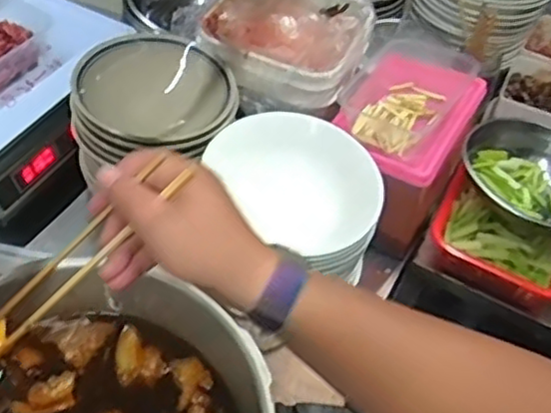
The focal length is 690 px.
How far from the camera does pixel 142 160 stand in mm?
450

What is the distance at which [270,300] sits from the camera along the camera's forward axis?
429 millimetres

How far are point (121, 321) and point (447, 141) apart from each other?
1.434 feet

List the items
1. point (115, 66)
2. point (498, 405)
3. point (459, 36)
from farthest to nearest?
point (459, 36) → point (115, 66) → point (498, 405)

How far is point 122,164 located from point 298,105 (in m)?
0.468

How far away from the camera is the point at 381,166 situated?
82.2 centimetres

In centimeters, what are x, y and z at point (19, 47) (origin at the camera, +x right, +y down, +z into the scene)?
(-35.5, -22.0, 89.6)

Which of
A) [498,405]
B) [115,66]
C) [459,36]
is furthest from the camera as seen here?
[459,36]

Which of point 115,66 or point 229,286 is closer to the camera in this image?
point 229,286

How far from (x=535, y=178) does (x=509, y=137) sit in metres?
0.060

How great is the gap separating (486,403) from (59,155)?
2.167 ft

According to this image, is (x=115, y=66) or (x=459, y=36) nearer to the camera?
(x=115, y=66)

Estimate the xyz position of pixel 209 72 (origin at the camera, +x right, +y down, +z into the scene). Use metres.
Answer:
(-0.084, -0.165, 0.826)

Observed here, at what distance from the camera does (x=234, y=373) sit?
2.224 feet

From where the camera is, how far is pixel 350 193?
79.7 cm

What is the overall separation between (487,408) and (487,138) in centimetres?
55.2

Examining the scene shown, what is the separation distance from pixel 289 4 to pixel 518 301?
0.485 meters

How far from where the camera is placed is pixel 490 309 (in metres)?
0.880

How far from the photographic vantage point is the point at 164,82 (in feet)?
2.687

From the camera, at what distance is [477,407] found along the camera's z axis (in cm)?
42.8

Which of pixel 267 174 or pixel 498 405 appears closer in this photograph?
pixel 498 405

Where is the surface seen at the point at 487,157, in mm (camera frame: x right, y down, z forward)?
(261, -66, 911)

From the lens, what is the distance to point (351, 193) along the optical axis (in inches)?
31.40
